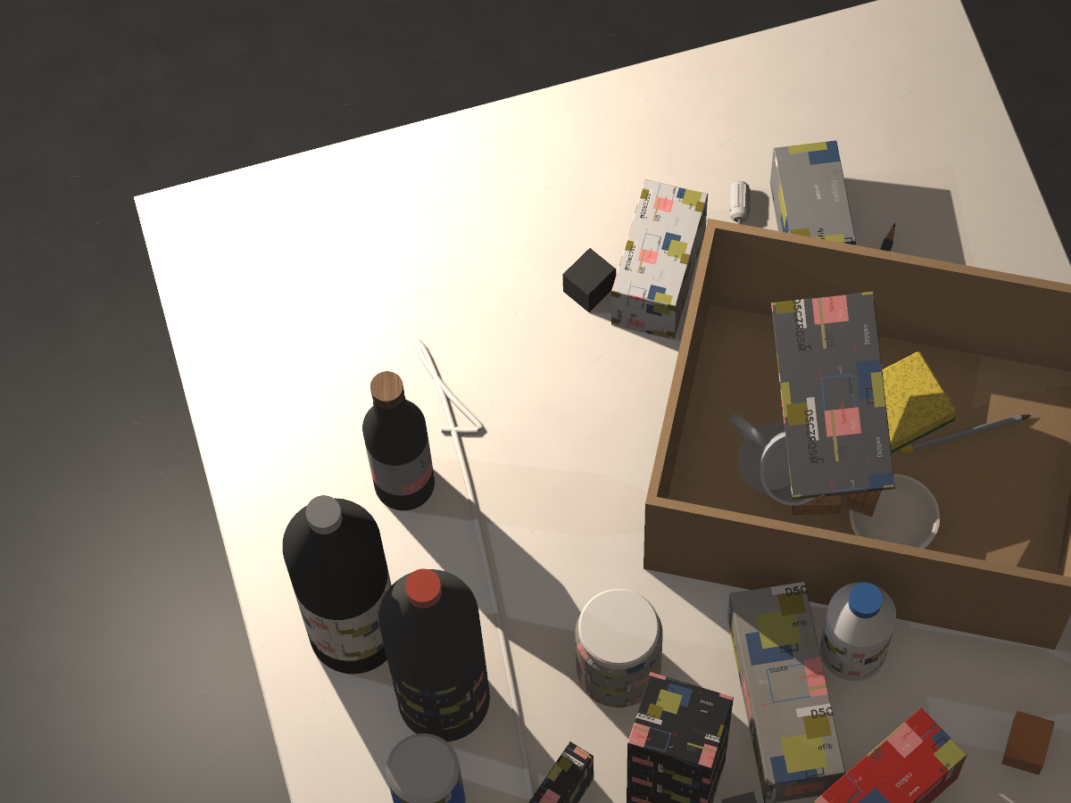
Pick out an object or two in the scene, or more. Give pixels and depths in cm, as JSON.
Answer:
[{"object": "pencil", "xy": [963, 433], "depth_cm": 268.8}]

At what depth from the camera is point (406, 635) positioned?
2.36 metres

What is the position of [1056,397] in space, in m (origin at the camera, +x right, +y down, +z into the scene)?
(0.516, -0.004, 2.708)

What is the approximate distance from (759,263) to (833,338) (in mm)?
146

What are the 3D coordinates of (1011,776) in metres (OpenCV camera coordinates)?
(0.445, 0.351, 2.556)

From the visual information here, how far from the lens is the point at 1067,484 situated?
8.761 feet

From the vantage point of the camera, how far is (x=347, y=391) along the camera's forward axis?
273.5cm

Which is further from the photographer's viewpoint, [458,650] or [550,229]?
[550,229]

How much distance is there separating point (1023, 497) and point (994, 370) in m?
0.14

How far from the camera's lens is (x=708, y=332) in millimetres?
2747

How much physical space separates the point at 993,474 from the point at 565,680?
46.9 centimetres

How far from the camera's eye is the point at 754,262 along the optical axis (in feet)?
8.71

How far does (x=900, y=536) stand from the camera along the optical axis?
2649 mm

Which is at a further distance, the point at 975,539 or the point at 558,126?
the point at 558,126

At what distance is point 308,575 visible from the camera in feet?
7.86

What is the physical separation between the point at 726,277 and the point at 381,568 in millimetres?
496

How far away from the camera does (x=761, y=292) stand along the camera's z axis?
8.888ft

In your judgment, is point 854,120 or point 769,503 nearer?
point 769,503
